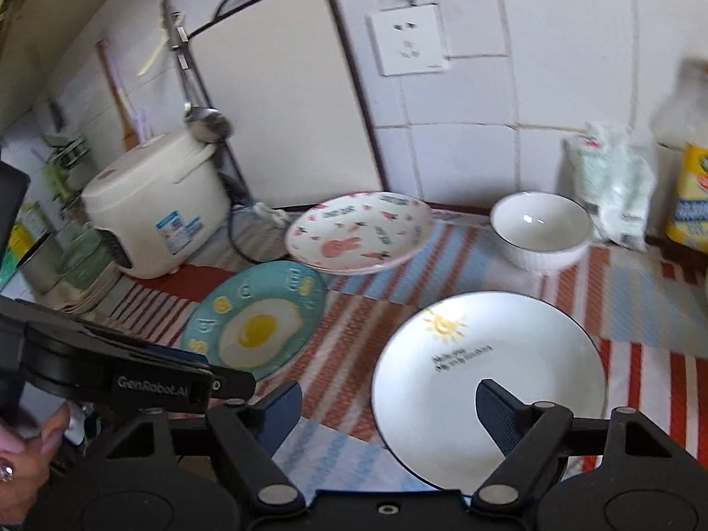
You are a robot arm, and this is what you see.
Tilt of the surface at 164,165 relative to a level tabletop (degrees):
80 deg
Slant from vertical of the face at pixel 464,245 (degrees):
90 deg
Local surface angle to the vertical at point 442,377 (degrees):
82 deg
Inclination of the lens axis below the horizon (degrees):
38 deg
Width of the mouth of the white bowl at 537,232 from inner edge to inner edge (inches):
4.3 inches
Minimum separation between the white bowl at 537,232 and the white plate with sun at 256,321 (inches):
7.9 inches
